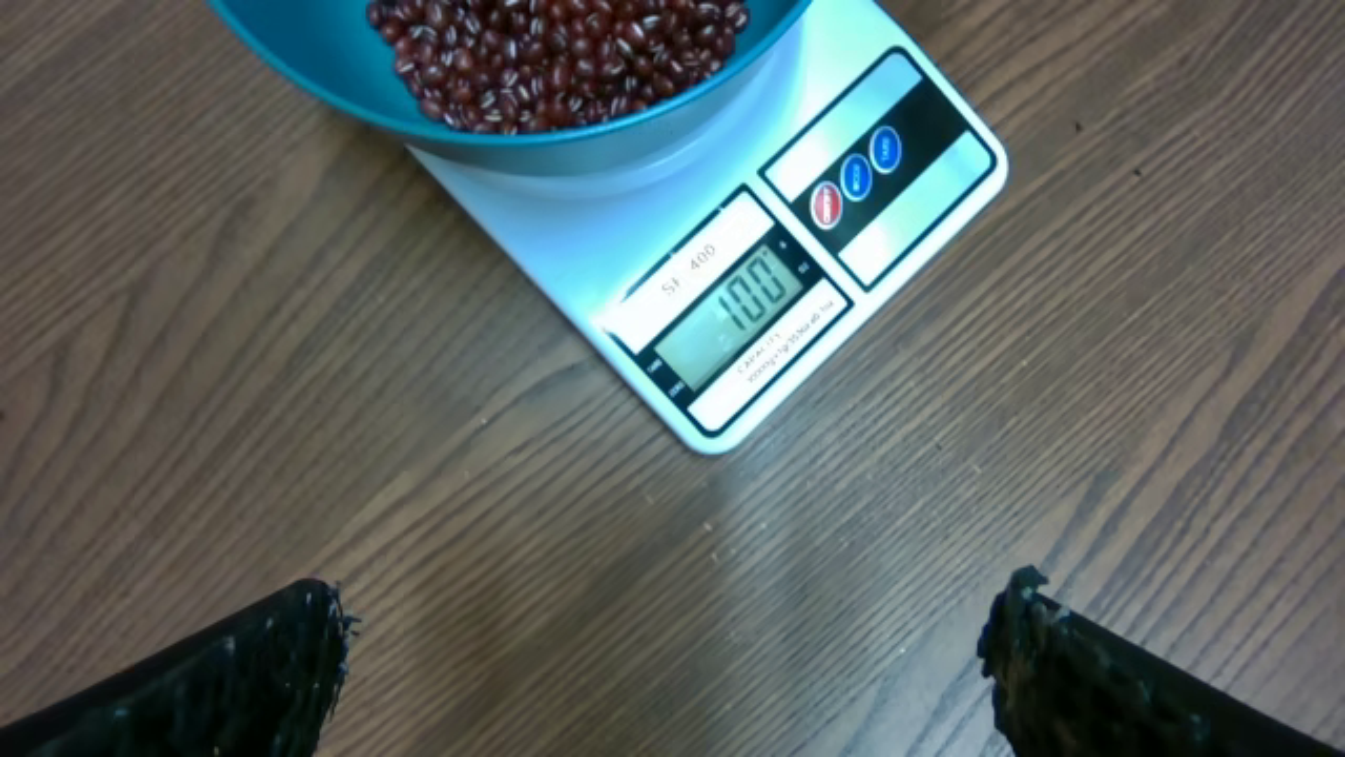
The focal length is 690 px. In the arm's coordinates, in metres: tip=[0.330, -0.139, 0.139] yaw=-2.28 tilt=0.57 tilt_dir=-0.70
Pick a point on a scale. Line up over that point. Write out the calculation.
Scale: at (717, 255)
Going straight down, the gripper lands at: (675, 524)
Gap right in the image ~ 0.013 m
Gap up in the image ~ 0.089 m
Image right, in the arm's axes = (cos(yaw), sin(yaw)) = (cos(-2.28), sin(-2.28)) = (-0.651, -0.759)
Image up, in the arm's axes = (-sin(yaw), cos(yaw)) = (0.759, -0.651)
Move = gap right * image right + gap up * image up = 0.013 * (-0.651, -0.759) + 0.089 * (0.759, -0.651) = (0.059, -0.068) m
Goal = tip + move = (0.330, -0.139) + (0.059, -0.068) = (0.389, -0.207) m
Distance to move = sqrt(0.059**2 + (-0.068)**2) = 0.090 m
Lined up already (within 0.02 m)? 0.090 >= 0.02, so no
